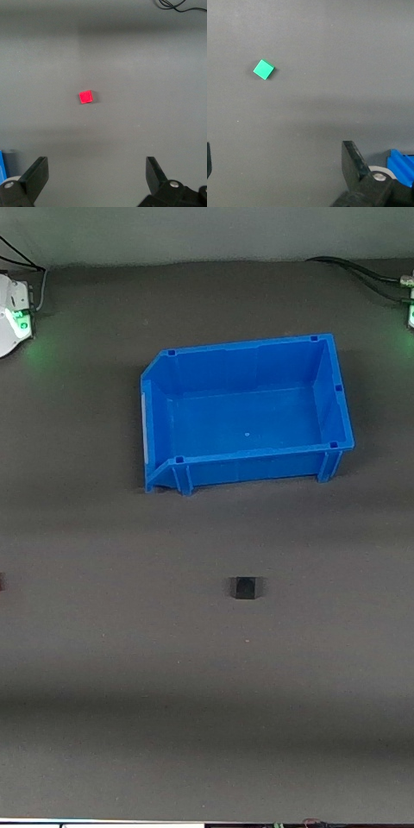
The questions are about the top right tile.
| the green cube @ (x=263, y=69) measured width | 3.8 cm |
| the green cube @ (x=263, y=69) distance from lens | 55.1 cm |
